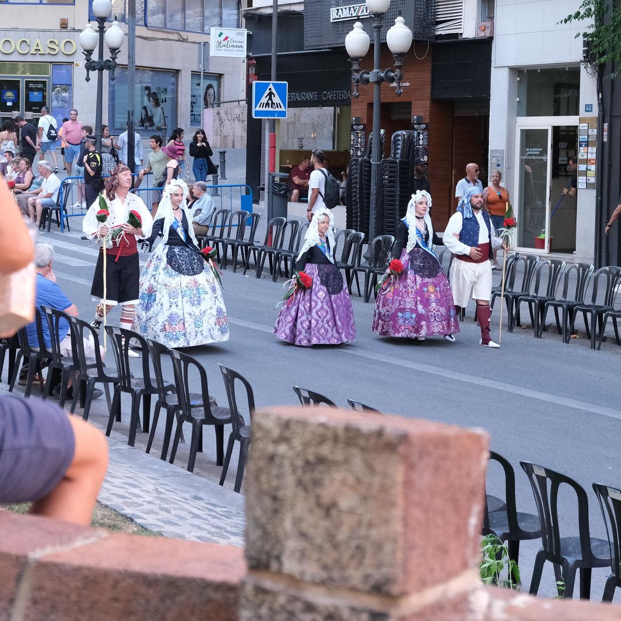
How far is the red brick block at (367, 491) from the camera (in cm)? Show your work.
Edges: (246, 501), (483, 501)
True size ≈ 37.1 cm
Apparent size = 483 - 246 = 237 px
Focal length ≈ 1260 px
Depth = focal length * true size / apparent size = 1260 * 37.1 / 237 = 197.2 cm
